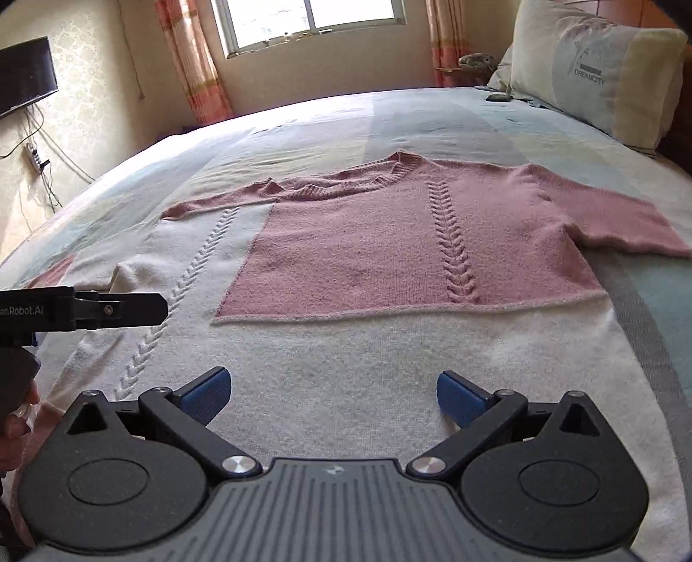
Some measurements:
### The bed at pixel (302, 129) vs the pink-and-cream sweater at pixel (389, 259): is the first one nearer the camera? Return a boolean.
False

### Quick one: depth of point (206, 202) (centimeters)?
40.6 centimeters.

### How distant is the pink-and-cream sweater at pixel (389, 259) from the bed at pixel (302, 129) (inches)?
22.9 inches.

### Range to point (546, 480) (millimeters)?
44 millimeters.

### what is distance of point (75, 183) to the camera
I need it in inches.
56.3 inches.

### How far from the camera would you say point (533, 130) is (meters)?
0.479 meters.

